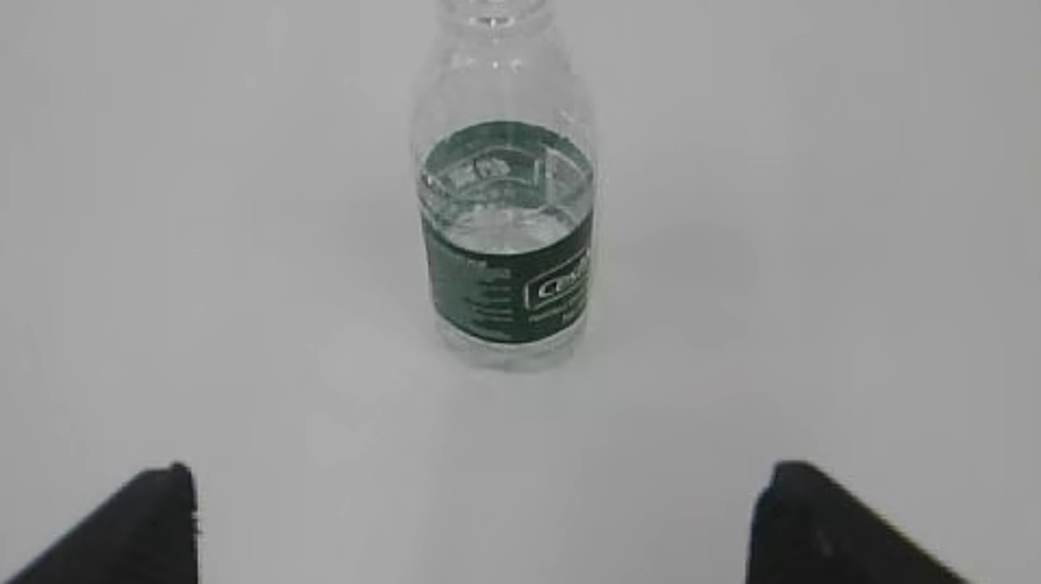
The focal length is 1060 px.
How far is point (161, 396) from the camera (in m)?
0.402
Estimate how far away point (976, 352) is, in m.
0.385
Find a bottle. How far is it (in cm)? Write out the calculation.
Pixel: (500, 122)
Endpoints: (414, 144), (594, 144)
Size in the image = 594 - 414 = 180 px
Actual size ~ 5.5 cm
Distance = focal length * actual size / size in the image = 1060 * 5.5 / 180 = 32.4 cm
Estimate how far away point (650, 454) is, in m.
0.373
